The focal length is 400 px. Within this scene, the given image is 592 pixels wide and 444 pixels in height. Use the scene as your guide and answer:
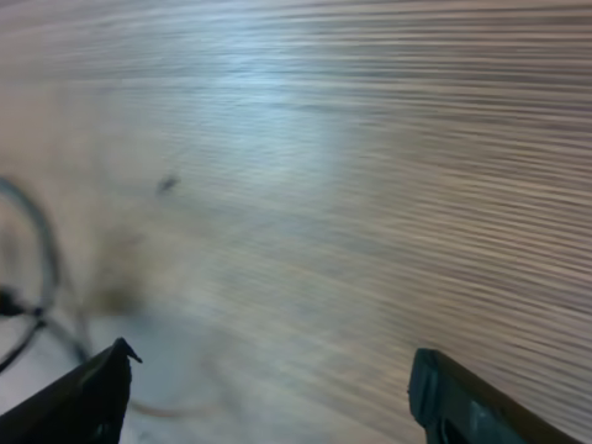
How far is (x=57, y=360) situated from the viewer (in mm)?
257

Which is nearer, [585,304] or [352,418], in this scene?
[585,304]

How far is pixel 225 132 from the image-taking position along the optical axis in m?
0.167

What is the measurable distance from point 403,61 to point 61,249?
0.218m

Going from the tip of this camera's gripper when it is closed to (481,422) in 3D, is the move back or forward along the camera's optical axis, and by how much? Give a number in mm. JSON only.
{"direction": "back", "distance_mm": 26}

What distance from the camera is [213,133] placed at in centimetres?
17.0

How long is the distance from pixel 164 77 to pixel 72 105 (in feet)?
0.231

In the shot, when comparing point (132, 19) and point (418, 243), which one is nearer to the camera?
point (418, 243)

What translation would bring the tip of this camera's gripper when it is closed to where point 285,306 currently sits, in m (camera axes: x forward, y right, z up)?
(0.072, 0.000, 0.000)

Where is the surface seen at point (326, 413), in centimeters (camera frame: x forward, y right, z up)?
(16.5, 1.2, -7.9)

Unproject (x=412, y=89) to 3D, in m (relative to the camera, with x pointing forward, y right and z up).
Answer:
(0.131, 0.037, 0.043)

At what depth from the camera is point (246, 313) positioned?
0.176 meters

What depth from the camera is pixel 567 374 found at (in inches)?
4.85

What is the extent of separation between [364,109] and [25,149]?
21.5cm

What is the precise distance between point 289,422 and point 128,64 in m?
0.181

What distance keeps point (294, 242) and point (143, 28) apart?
0.120 m

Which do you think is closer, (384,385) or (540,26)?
(540,26)

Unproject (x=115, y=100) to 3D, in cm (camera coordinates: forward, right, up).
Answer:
(19.4, -9.0, 6.1)

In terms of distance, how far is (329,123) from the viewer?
145mm

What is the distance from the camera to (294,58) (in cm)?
14.8

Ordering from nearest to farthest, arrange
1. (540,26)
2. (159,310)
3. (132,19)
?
1. (540,26)
2. (132,19)
3. (159,310)

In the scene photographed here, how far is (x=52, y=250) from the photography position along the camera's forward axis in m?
0.241

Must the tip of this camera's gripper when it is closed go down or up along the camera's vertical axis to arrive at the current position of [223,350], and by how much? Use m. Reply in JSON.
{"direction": "down", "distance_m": 0.026}

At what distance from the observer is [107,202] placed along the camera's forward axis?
20.9cm

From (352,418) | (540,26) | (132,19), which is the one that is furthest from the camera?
(132,19)

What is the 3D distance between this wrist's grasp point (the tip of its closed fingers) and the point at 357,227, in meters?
0.067

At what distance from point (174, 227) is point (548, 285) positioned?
0.491ft
